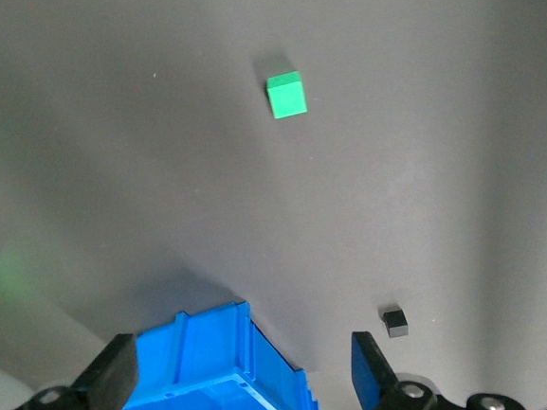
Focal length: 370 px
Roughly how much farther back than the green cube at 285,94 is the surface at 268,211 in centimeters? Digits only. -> 13.6
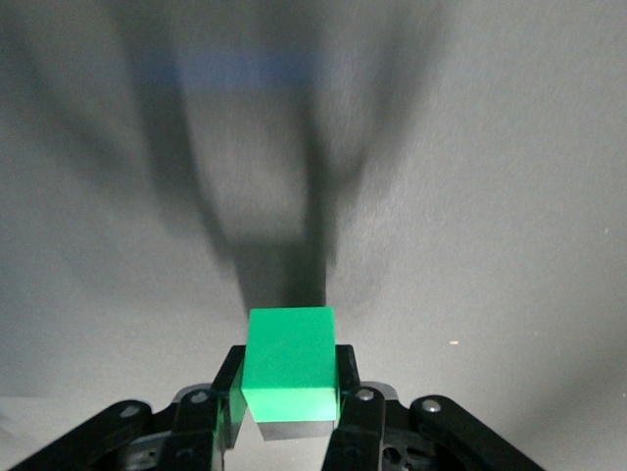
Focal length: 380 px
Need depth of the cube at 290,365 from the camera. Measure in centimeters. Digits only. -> 14.0
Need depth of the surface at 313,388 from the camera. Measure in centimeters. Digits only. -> 13.4
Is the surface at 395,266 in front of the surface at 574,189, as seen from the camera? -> No
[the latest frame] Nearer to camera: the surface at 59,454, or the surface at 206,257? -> surface at 59,454
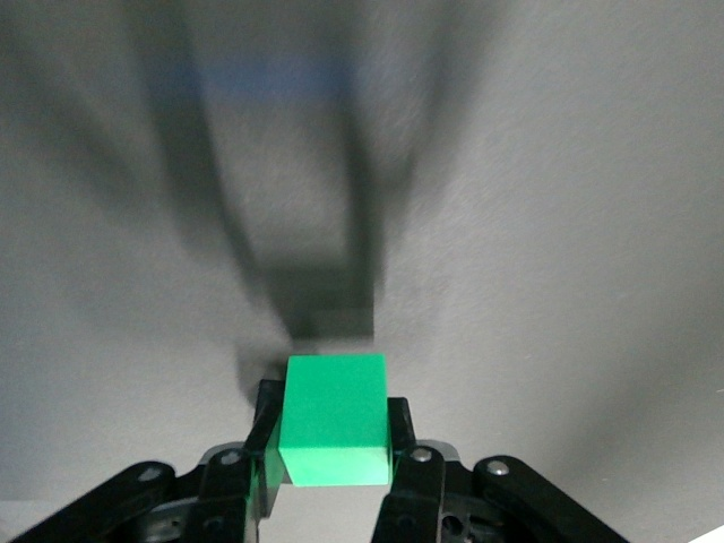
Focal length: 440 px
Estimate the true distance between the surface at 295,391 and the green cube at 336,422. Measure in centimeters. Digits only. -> 1.8
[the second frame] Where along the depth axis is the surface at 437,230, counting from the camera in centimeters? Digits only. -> 14.9
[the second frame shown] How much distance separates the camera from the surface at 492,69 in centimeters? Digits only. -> 10.7
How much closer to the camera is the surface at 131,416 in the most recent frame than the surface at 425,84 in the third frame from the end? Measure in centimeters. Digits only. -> 20.0
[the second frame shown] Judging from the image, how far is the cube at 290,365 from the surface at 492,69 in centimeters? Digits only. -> 11.6
